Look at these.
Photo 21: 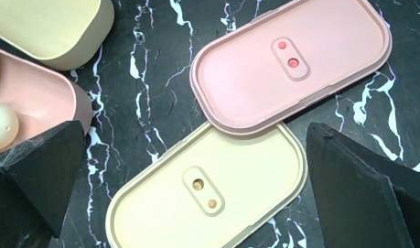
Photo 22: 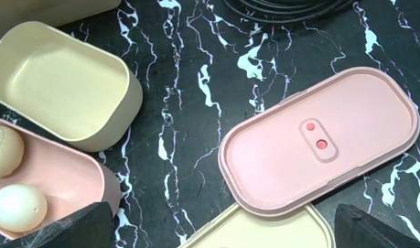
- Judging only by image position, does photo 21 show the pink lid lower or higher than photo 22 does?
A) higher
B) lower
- A
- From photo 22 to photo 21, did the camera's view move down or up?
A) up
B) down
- B
